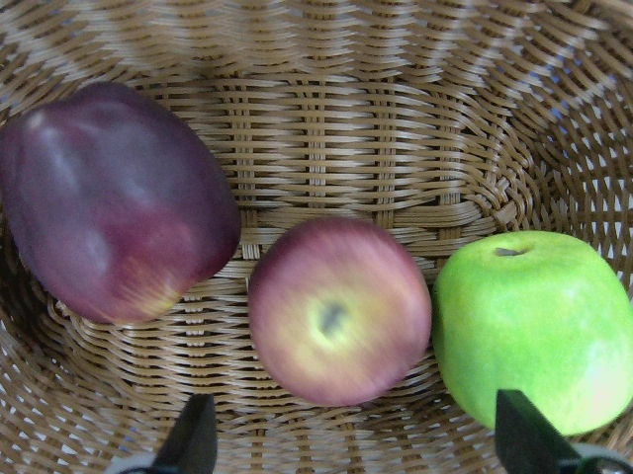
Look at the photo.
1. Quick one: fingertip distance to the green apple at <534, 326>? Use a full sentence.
Measured at the fingertips, my distance to the green apple at <534, 326> is 2.8in.
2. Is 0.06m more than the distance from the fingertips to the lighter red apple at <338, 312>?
yes
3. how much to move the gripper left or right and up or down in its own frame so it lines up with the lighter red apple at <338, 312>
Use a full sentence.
Aligning the claw with the lighter red apple at <338, 312> in the gripper's own frame takes 0.2in left and 1.2in up.
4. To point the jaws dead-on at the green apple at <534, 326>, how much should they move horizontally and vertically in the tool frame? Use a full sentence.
The sideways and vertical offset from the gripper's axis to the green apple at <534, 326> is 2.6in right and 1.0in up.
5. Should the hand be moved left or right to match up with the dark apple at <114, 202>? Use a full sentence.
In the photo, the dark apple at <114, 202> is found to the left of the gripper.
